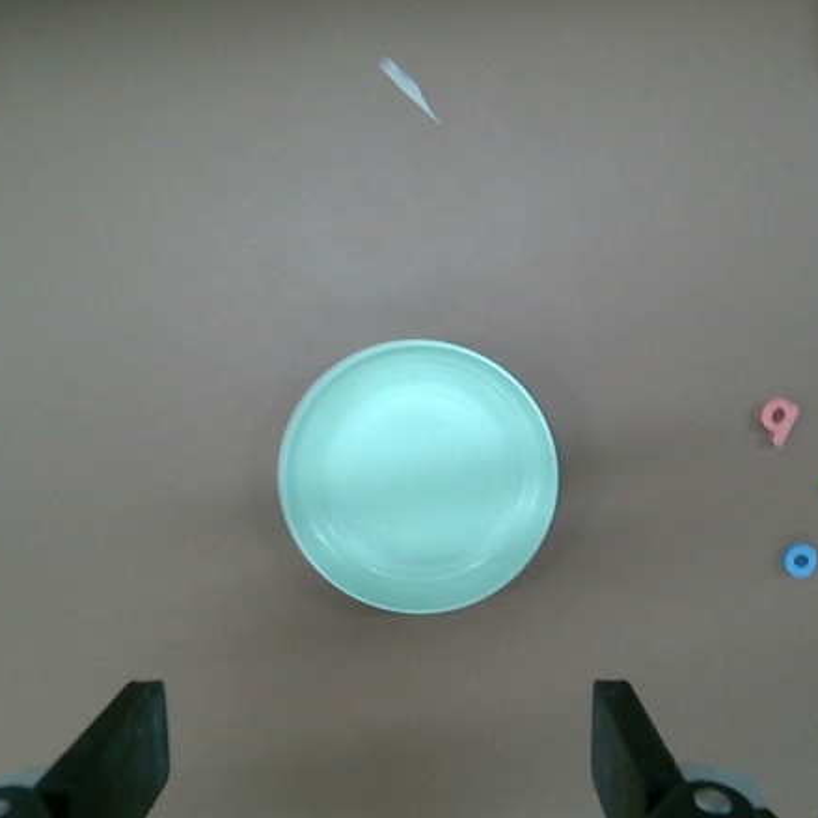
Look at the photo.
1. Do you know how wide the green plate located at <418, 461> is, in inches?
7.8 in
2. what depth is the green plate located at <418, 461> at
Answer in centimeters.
53.4 cm
